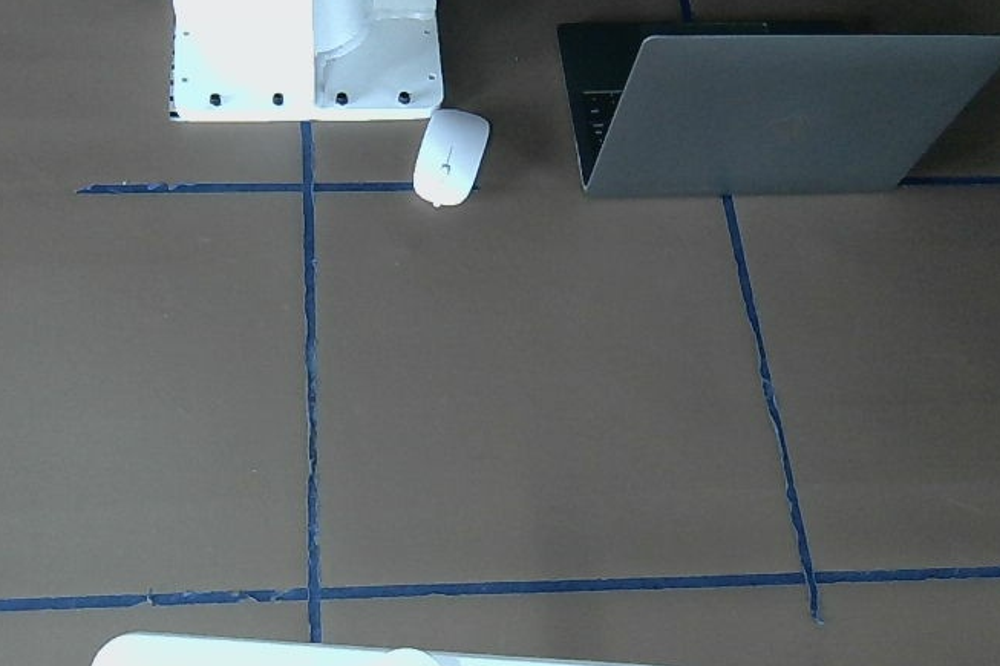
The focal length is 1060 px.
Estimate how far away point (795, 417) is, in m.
0.921
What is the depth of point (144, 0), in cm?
108.4
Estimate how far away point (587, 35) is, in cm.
108.1
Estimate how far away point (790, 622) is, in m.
0.845
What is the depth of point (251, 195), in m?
0.992
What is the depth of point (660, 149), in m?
0.924
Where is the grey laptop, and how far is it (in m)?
(669, 107), 0.877 m
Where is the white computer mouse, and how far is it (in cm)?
(450, 152), 99.2 cm
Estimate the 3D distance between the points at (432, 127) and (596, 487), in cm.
38.9
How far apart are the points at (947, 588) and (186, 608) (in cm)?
61.2
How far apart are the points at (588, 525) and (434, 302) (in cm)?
24.8
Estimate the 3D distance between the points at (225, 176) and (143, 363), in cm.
21.4
